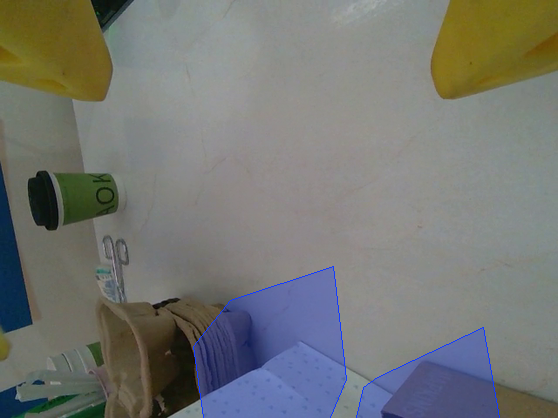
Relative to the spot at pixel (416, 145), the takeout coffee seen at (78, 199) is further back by 28.4 cm.
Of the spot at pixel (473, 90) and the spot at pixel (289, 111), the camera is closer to the spot at pixel (473, 90).
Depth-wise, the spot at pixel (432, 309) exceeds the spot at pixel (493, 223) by 3.3 cm.
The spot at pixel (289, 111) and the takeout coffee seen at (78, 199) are 37.7 cm apart.
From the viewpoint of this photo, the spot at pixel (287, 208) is 30.3 cm away.
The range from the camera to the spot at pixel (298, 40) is 26.5 cm.
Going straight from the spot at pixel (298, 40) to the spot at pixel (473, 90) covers 20.9 cm.
